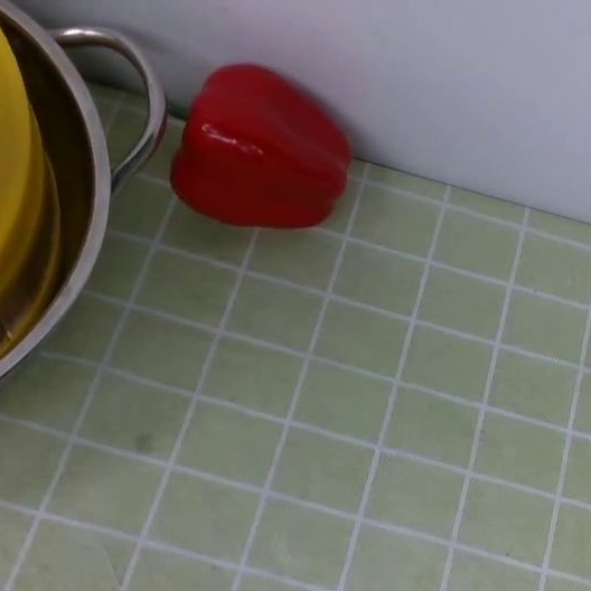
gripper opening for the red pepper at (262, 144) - 9 cm
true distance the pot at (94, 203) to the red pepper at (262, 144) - 9 cm
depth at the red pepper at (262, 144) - 51 cm
